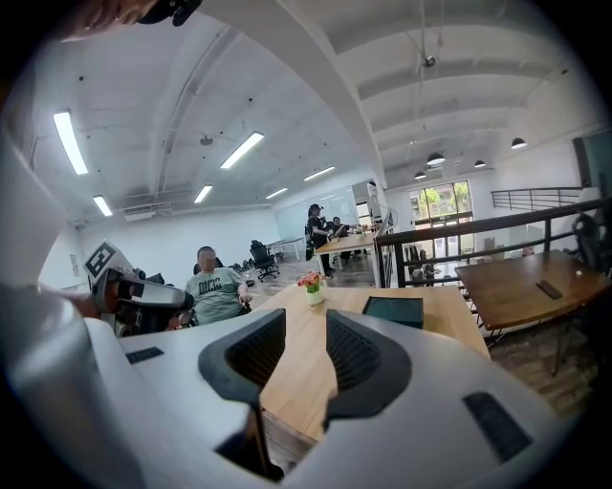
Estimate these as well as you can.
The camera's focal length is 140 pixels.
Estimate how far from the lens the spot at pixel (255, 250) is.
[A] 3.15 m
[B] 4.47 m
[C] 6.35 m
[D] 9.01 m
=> [B] 4.47 m
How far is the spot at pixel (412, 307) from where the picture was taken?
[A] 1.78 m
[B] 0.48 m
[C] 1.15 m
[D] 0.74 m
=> [B] 0.48 m
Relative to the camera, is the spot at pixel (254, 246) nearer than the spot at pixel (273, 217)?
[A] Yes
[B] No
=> [A] Yes
